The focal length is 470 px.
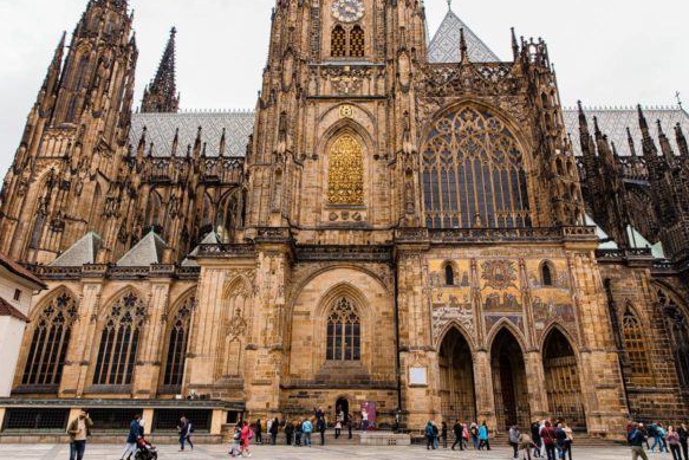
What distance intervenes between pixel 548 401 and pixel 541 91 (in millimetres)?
16736

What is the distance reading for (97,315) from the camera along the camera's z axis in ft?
94.3

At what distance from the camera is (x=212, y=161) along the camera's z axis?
134 ft

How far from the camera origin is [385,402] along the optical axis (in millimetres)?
22430

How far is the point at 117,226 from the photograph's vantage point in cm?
3186

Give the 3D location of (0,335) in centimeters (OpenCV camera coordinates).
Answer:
(-1583, 484, 2176)

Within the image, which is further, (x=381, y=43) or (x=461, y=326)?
(x=381, y=43)

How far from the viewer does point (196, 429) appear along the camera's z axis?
18390 mm

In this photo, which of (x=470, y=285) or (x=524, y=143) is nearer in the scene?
(x=470, y=285)

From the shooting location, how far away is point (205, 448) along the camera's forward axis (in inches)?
634

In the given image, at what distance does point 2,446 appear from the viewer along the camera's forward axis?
51.6 feet

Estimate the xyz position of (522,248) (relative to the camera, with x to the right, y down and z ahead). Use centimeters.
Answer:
(880, 93, 2334)

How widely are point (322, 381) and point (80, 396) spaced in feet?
47.4

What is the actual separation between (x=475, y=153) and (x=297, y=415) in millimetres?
17685

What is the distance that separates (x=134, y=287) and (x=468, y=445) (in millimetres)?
21299

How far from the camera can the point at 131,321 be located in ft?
94.8

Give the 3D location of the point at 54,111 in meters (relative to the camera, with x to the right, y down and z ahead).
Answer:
(-24.18, -9.87, 39.52)

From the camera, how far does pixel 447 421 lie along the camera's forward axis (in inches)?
866

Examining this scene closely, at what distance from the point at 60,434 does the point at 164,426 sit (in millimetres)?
3548

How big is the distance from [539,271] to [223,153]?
2829cm
